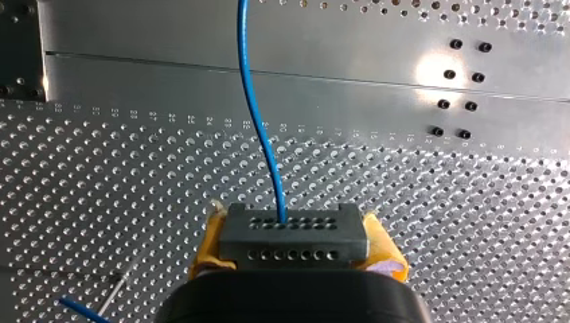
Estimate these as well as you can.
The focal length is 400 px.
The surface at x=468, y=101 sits 43.1 centimetres from the camera.
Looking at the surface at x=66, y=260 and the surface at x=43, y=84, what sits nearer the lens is the surface at x=43, y=84.
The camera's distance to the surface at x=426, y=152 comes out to 44.8 centimetres.
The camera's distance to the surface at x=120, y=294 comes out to 50.4 centimetres.
